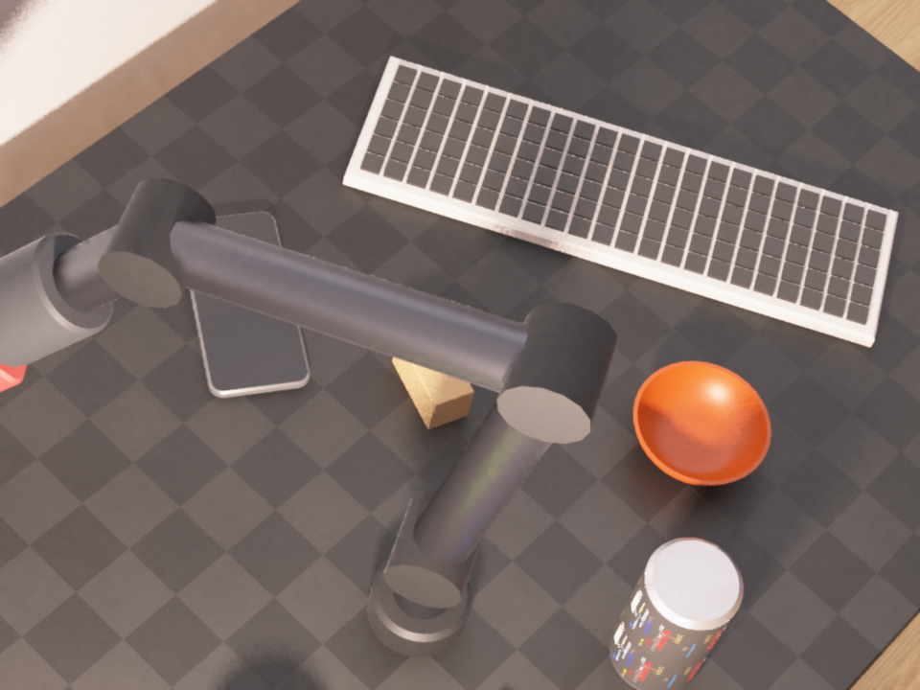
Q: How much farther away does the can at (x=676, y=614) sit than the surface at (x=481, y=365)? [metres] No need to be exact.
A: about 0.2 m
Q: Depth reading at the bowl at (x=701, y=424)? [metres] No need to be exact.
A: about 1.5 m
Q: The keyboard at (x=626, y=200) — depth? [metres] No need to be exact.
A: about 1.6 m
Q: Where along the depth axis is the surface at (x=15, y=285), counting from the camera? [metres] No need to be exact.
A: about 1.2 m
